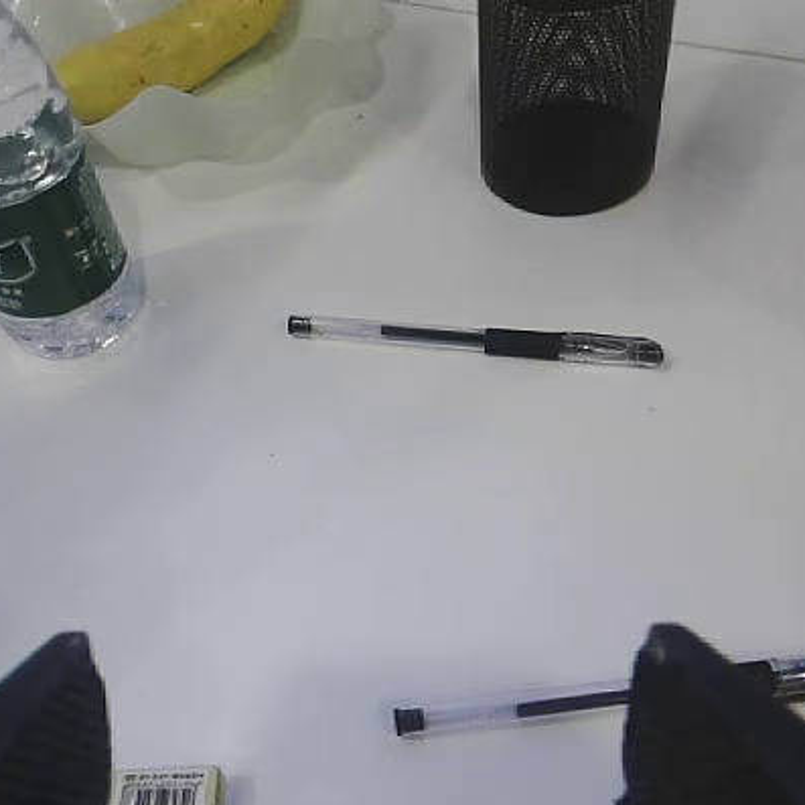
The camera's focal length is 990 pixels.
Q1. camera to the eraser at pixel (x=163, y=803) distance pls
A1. Maybe 28.6 cm.

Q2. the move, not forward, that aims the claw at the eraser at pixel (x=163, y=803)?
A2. Go 5.4 cm to the left and 13.8 cm down.

